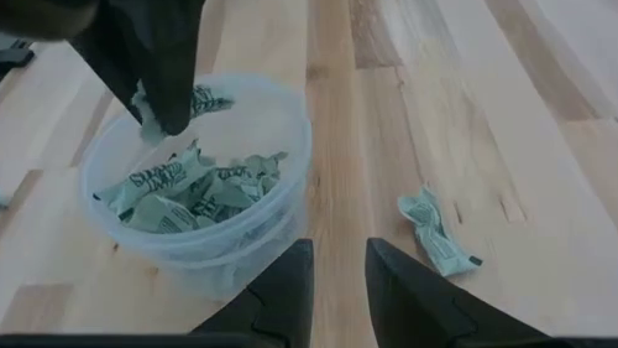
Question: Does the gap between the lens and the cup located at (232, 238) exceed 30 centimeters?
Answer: No

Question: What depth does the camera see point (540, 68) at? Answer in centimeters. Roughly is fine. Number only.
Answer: 32

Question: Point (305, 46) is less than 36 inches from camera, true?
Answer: Yes

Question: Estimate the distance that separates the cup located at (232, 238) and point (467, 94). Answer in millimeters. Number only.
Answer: 235

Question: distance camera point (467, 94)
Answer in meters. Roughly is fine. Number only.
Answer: 0.31

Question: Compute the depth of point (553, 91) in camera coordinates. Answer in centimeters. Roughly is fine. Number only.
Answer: 30

